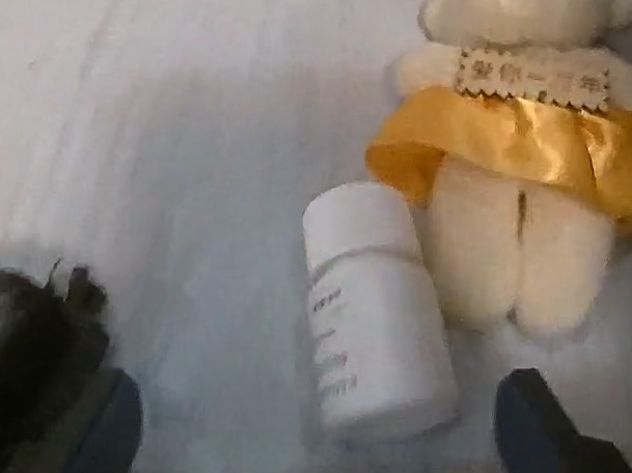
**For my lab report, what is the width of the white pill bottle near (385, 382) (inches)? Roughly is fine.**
roughly 1 inch

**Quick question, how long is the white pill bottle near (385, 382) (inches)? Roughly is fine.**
It's about 2 inches long.

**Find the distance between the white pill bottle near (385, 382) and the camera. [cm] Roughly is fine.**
It's about 11 centimeters away.

